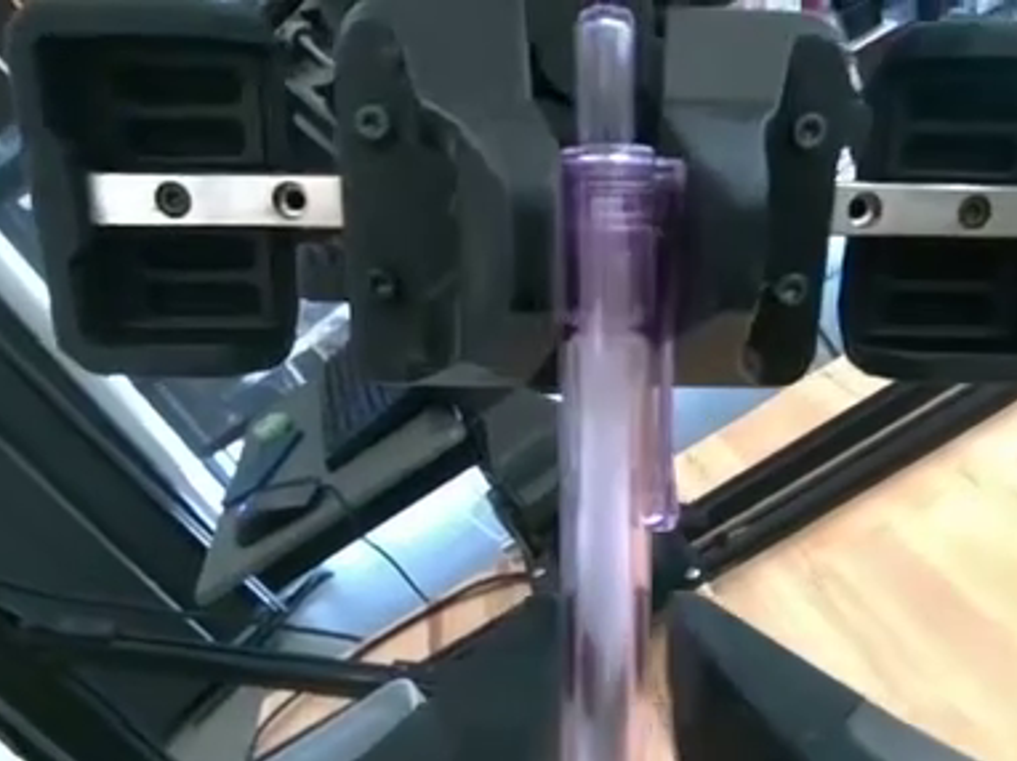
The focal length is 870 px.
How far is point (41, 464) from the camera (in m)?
2.930
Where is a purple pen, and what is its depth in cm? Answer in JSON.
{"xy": [610, 453], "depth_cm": 10.6}
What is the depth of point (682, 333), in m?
0.114
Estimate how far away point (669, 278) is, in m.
0.110
